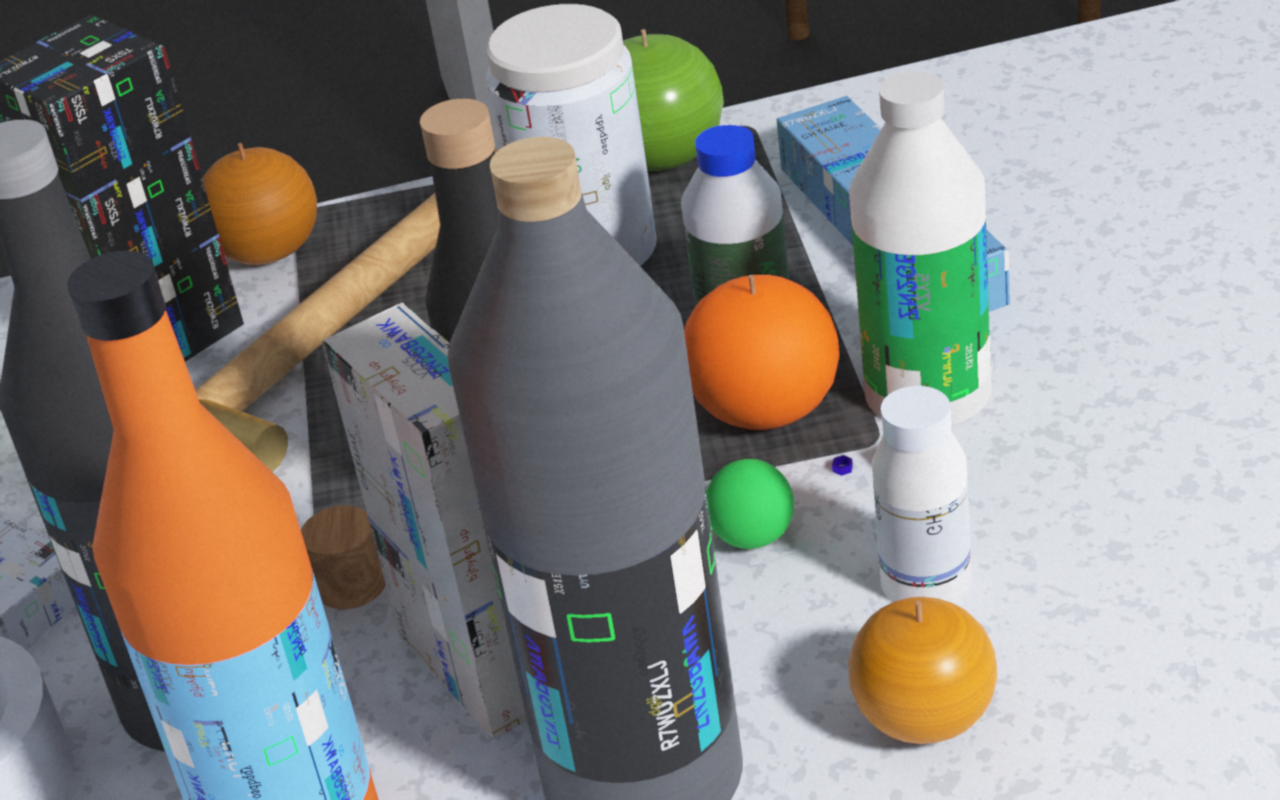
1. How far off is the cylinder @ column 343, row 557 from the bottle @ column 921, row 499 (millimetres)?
Approximately 275mm.
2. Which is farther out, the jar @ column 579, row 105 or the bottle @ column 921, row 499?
It would be the jar.
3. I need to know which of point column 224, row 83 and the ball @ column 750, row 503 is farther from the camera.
That's point column 224, row 83.
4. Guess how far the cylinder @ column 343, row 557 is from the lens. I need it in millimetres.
Roughly 1039mm.
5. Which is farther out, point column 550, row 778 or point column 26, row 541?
That would be point column 26, row 541.
